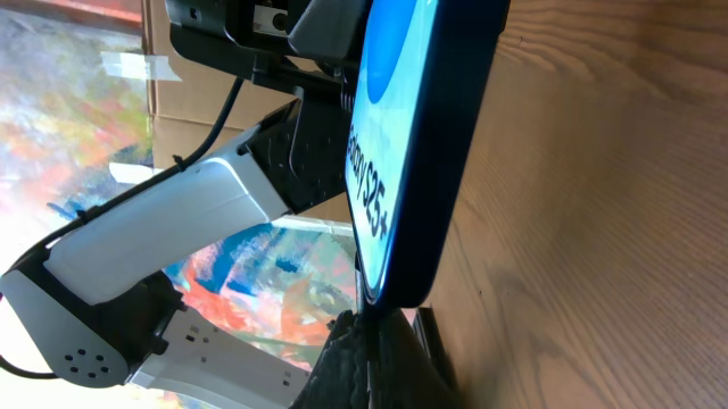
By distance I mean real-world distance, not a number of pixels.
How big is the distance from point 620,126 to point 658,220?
0.077 metres

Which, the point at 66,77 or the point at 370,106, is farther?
the point at 66,77

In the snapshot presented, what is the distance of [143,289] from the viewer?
356 mm

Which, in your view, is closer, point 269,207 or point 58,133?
point 269,207

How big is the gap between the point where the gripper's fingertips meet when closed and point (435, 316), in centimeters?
51.6

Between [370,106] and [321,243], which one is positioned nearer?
[370,106]

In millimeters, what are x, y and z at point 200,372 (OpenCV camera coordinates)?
(-157, 167, 360)

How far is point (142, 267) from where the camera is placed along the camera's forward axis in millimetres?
294

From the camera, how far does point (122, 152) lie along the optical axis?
2.800 feet

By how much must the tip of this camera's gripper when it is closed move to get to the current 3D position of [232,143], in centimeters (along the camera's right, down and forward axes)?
(-8.3, -7.3, 14.5)

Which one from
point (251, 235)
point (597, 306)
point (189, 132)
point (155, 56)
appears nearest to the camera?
point (597, 306)

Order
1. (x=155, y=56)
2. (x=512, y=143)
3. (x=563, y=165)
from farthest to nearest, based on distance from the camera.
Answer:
(x=155, y=56) → (x=512, y=143) → (x=563, y=165)

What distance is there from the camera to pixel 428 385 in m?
0.060

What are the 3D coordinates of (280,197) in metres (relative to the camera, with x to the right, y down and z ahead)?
(-0.051, -0.004, 0.237)

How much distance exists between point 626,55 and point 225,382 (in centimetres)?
44.9

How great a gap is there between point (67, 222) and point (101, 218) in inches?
34.37

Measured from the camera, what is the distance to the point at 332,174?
8.88 inches

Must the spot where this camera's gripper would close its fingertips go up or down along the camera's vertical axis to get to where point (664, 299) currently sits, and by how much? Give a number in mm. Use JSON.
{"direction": "down", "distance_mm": 20}

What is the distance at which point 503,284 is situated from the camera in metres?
0.387

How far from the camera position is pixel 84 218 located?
0.935 ft

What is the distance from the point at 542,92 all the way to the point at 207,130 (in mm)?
695

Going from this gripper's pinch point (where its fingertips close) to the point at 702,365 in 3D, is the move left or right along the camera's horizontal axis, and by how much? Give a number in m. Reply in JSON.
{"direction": "right", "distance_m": 0.172}

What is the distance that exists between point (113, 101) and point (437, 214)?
963 millimetres

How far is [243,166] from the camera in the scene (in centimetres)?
23.0

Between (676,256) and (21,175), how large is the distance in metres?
1.201

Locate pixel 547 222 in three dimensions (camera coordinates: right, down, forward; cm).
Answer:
(16.6, 1.7, 32.7)

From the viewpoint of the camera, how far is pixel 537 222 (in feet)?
1.124
